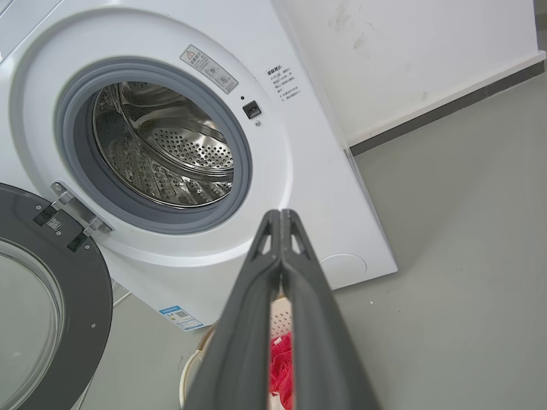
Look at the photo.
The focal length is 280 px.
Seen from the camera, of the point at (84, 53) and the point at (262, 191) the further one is the point at (262, 191).
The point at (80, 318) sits 52.3 cm from the camera.
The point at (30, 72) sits 41.1 cm from the camera.
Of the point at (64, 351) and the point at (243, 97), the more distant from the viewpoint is the point at (64, 351).
